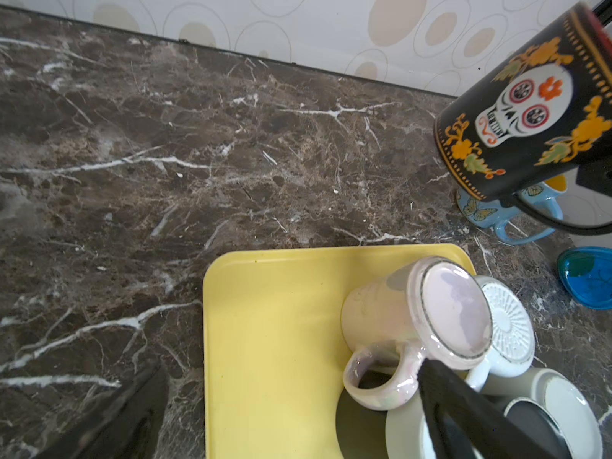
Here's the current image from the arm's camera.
After a horizontal flip of the image, would the pink pearly mug near x=444, y=310 sit on the left side of the skull mug near x=543, y=103?
Answer:
No
Using screen coordinates where y increases downward, is the dy needed to move a cursor from the skull mug near x=543, y=103 to the pink pearly mug near x=444, y=310 negative or positive?
Answer:
Positive
If this photo were rotated 180 degrees, which side would the skull mug near x=543, y=103 be on, right or left?
Answer:
Left
If a printer prints this photo starting from its top edge, which of the pink pearly mug near x=444, y=310 or the skull mug near x=543, y=103 gets printed first?
Answer:
The skull mug
If someone looks at this photo as it is, which side, right or left, should they search for the pink pearly mug near x=444, y=310?
Answer:
Right
